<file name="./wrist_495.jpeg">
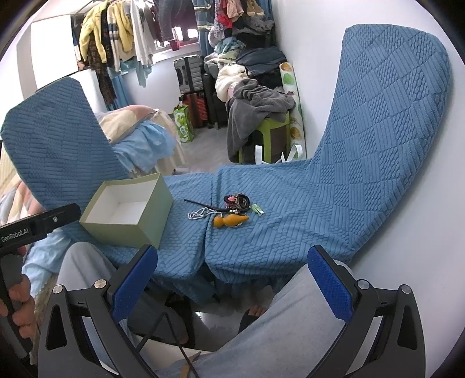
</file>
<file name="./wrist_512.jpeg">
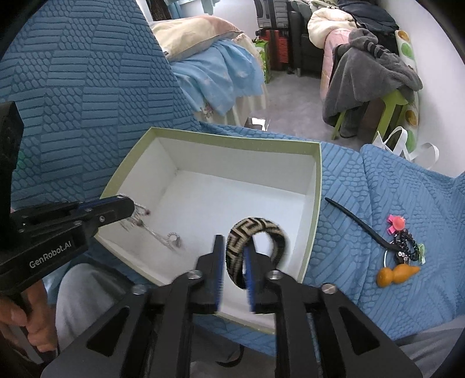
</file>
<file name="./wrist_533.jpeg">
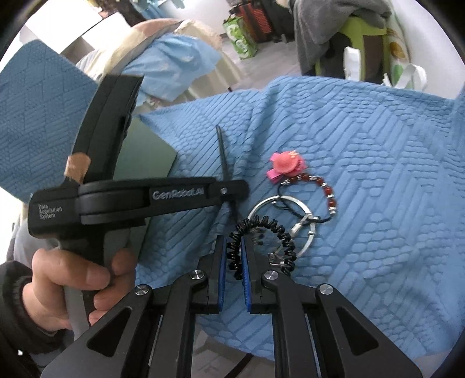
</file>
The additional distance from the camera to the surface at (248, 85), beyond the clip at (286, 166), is 77.7 cm.
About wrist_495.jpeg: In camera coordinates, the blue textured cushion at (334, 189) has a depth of 44.9 cm.
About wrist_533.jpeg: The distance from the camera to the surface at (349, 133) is 16.1 cm.
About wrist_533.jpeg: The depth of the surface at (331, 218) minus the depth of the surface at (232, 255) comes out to 2.5 cm.
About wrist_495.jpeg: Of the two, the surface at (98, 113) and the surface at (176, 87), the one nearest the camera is the surface at (98, 113).
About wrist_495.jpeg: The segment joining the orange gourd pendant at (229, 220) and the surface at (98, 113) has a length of 80.3 cm.
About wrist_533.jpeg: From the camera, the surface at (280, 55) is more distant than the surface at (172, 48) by 51.1 cm.
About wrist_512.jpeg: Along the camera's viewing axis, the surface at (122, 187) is 22.1 cm out.
